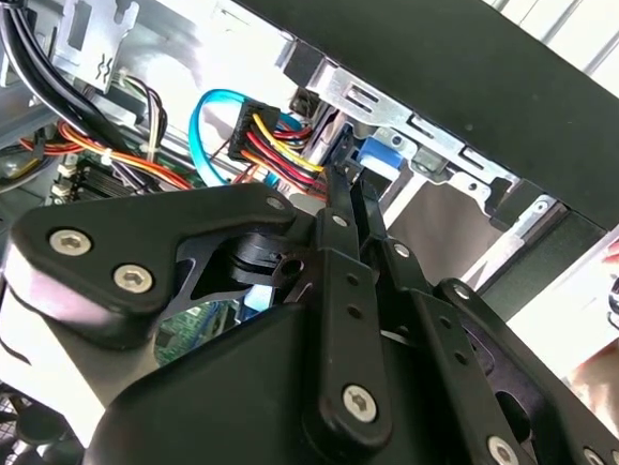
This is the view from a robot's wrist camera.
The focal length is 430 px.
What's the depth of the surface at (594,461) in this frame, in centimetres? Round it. 8 centimetres
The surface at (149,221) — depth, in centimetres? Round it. 8 centimetres
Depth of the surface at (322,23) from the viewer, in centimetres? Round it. 12 centimetres
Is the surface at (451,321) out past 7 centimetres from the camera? yes
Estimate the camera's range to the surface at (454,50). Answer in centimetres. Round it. 12 centimetres
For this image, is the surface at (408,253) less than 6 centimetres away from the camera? no
